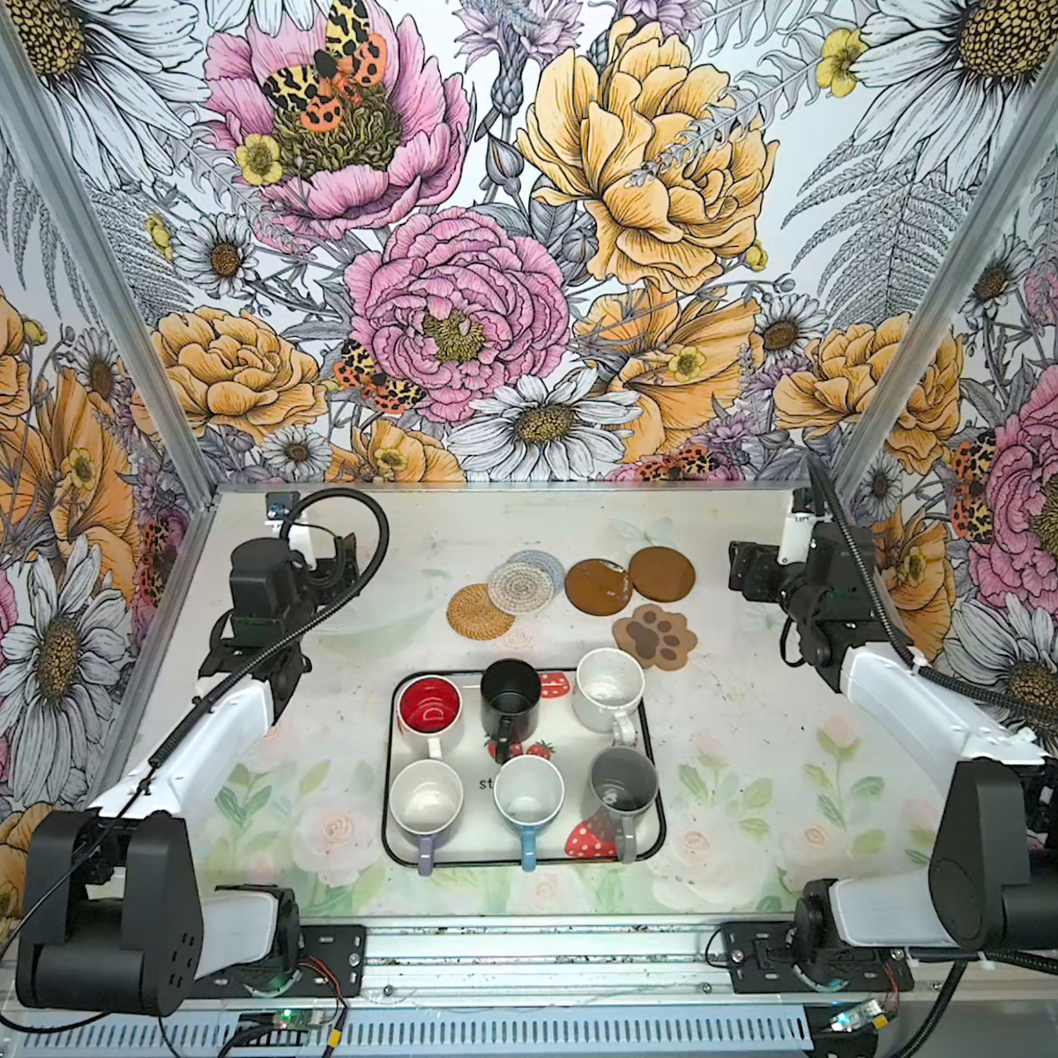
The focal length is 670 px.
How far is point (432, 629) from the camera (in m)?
1.05
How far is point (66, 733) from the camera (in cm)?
88.4
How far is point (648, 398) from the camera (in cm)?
114.4
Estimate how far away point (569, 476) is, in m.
1.29
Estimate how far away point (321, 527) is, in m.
0.70
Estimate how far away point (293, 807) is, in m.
0.87
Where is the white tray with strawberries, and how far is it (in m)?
(448, 794), 0.854 m
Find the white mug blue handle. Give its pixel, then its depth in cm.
(529, 794), 85.8 cm
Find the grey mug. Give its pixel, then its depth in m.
(623, 780), 0.852 m
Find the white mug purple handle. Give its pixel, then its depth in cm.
(427, 796), 86.0 cm
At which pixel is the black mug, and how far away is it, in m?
(510, 689), 0.921 m
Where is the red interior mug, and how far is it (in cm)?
(430, 705), 93.2 cm
